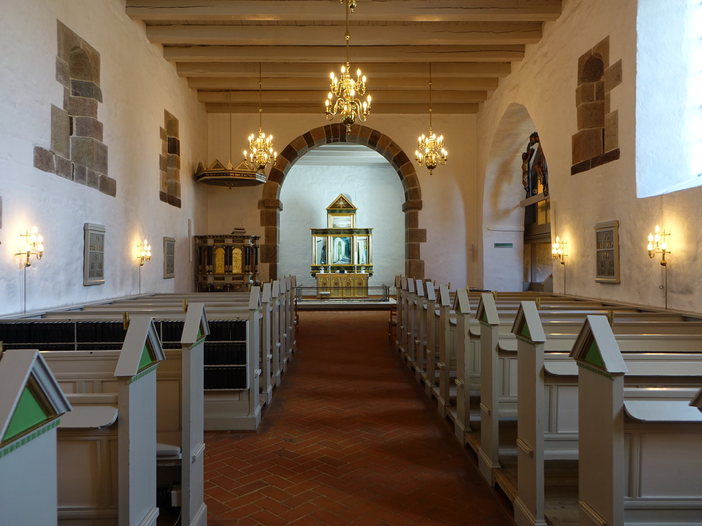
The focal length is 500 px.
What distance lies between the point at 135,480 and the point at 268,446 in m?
2.09

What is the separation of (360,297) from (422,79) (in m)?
7.07

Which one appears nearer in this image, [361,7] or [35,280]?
[35,280]

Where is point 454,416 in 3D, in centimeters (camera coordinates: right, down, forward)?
(88, 130, 425)

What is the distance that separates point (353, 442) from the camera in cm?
402

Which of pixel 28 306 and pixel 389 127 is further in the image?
pixel 389 127

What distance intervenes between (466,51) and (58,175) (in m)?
6.92

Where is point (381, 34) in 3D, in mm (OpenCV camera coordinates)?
(500, -3793, 8328)

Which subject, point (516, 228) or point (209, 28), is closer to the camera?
point (209, 28)

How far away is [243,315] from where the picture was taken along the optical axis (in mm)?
4438

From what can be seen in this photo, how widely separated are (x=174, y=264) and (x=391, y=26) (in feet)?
19.0

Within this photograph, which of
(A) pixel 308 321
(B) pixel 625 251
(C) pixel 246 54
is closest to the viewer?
(B) pixel 625 251

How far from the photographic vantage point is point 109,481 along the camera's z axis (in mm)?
1953

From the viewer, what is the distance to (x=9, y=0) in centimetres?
462

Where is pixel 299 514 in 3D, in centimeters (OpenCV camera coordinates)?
(-29, 143, 286)

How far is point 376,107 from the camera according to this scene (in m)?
11.9

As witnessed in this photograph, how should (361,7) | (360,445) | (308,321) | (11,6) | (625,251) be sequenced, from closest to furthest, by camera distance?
(360,445) → (11,6) → (625,251) → (361,7) → (308,321)

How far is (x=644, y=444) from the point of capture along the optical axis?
6.04 ft

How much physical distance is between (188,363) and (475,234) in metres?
10.5

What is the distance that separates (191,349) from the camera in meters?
2.59

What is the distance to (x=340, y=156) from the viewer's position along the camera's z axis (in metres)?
16.8

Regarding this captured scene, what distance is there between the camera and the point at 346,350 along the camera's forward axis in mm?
7828

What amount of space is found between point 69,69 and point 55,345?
361cm
